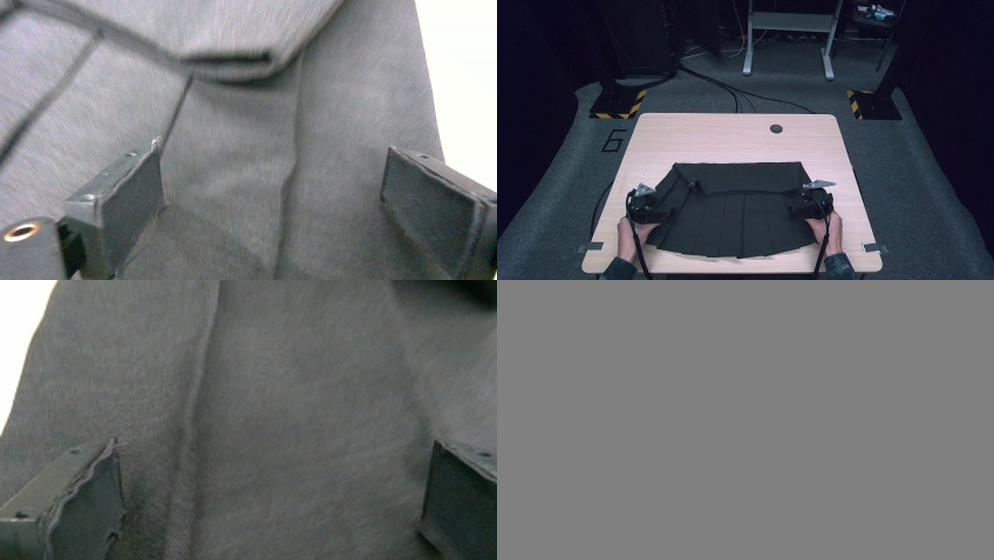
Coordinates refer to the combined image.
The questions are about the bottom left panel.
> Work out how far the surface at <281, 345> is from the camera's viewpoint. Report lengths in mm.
Roughly 165 mm from the viewpoint.
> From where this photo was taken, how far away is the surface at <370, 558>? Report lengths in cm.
It's roughly 11.1 cm from the lens.
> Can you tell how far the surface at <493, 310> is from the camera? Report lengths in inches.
Close to 6.9 in.
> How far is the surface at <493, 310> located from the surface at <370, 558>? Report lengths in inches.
Around 5.1 in.
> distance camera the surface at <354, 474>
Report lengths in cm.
Roughly 13.6 cm from the viewpoint.
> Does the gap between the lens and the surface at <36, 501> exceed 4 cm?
Yes
